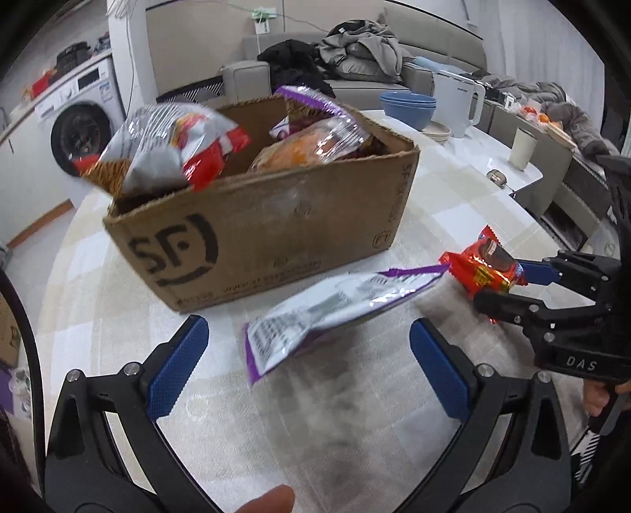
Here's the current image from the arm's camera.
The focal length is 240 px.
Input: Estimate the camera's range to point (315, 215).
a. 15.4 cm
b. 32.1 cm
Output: a. 15.4 cm
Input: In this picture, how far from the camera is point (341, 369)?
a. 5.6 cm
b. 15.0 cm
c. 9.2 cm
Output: b. 15.0 cm
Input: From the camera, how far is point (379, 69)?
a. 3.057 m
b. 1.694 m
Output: b. 1.694 m
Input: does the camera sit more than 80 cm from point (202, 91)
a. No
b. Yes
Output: b. Yes
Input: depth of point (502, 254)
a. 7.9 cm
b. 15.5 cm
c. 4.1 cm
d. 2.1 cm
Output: b. 15.5 cm
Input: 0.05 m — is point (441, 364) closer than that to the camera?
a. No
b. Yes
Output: a. No
